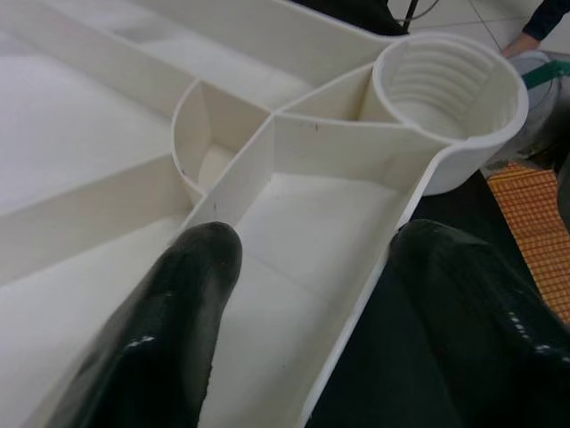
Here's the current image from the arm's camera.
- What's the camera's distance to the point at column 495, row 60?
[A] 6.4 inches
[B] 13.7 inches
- A
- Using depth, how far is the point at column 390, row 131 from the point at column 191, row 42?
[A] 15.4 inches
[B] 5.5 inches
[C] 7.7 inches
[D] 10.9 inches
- B
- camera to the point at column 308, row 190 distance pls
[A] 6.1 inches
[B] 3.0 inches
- A
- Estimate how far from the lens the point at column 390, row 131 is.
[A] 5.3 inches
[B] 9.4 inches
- A
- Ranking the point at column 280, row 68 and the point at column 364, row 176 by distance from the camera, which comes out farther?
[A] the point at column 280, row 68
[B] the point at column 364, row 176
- A
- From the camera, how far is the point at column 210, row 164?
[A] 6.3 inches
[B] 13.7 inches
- A
